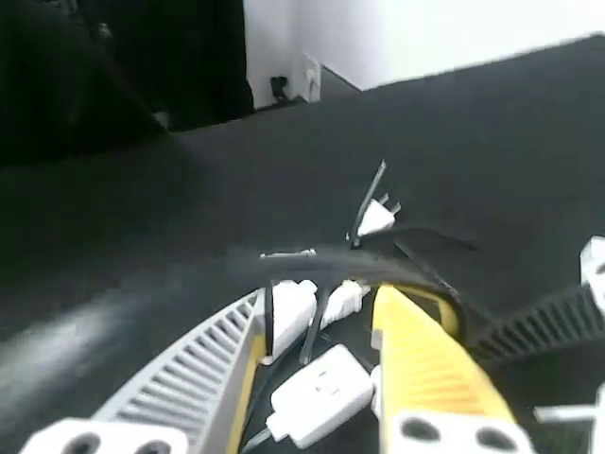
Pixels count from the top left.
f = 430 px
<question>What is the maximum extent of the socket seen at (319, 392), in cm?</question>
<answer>5.8 cm</answer>
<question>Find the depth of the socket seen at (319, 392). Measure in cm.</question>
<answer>22.3 cm</answer>
